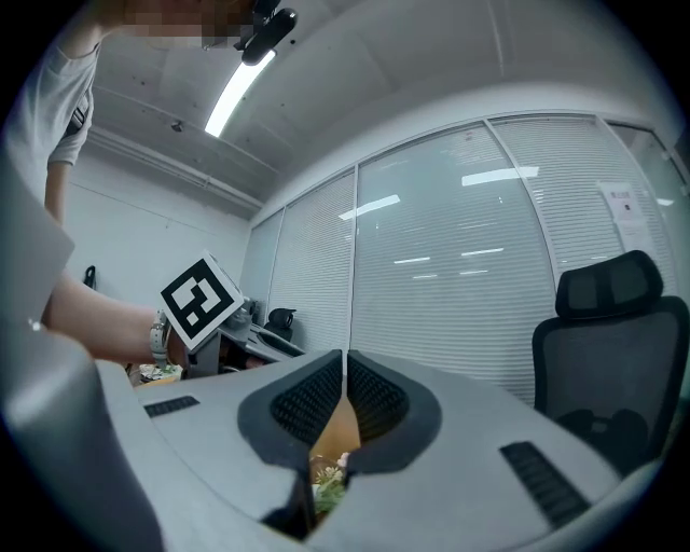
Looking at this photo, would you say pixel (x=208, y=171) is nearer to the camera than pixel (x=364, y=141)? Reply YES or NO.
NO
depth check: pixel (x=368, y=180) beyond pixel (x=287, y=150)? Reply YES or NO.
NO
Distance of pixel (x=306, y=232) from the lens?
146cm
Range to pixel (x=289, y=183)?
198cm
